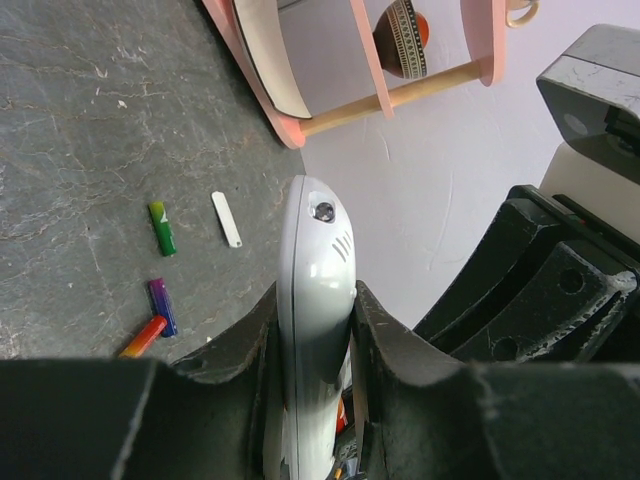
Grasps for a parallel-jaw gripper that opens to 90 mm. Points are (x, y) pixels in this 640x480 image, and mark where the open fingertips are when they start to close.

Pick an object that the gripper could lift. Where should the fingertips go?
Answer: [[139, 229], [174, 226]]

